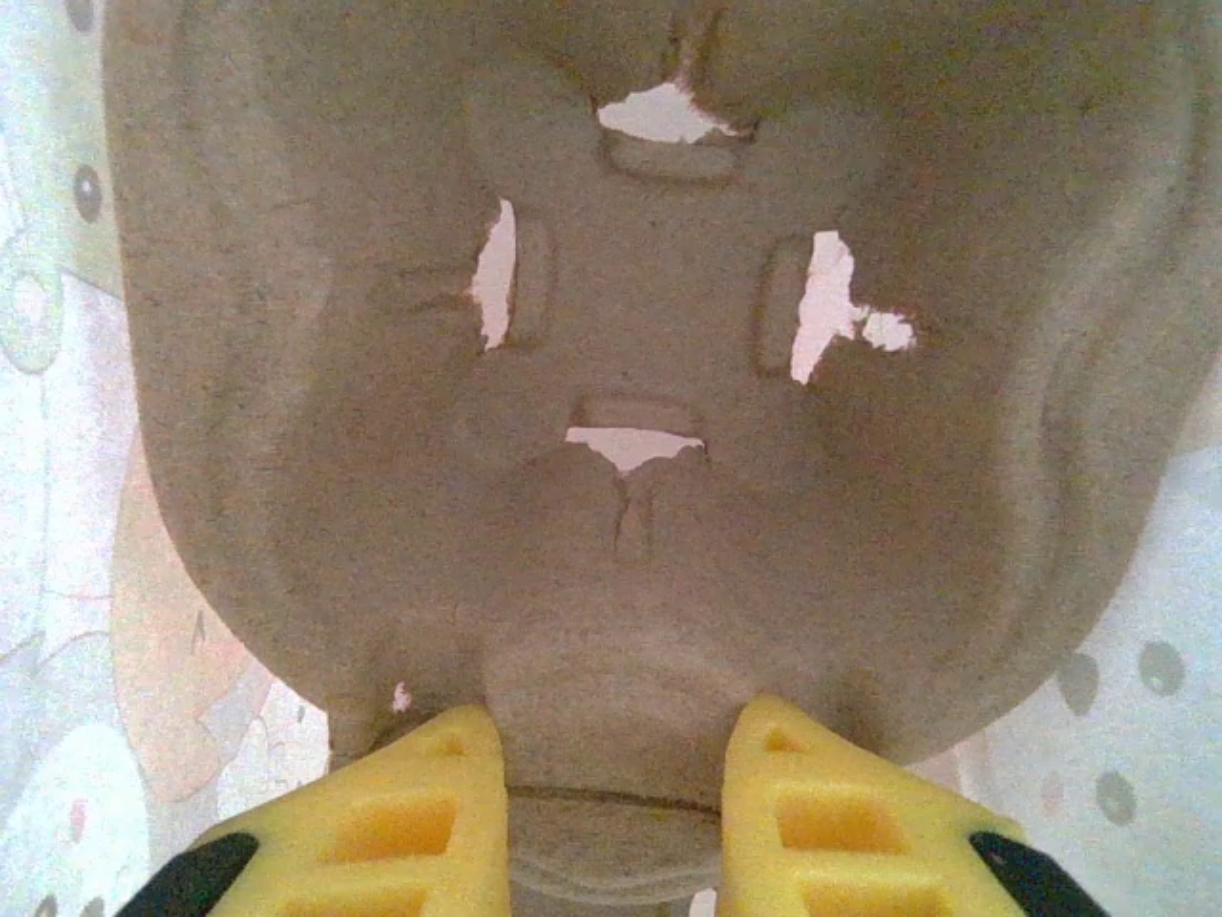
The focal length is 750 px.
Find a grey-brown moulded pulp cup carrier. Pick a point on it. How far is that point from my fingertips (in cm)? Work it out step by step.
Where the fingertips would meet: pixel (616, 750), depth ≈ 9.3 cm
Grey-brown moulded pulp cup carrier: pixel (629, 383), depth ≈ 11.0 cm
Forward = object depth − fingertip depth = 11.0 − 9.3 = 1.7 cm
Right of the fingertips ≈ 0.2 cm
Down from the fingertips ≈ -4.8 cm
Total distance = √(forward² + right² + down²) = √(1.7² + 0.2² + (-4.8)²) = 5.1 cm
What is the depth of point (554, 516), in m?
0.102
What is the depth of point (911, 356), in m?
0.092
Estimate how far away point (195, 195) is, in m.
0.070
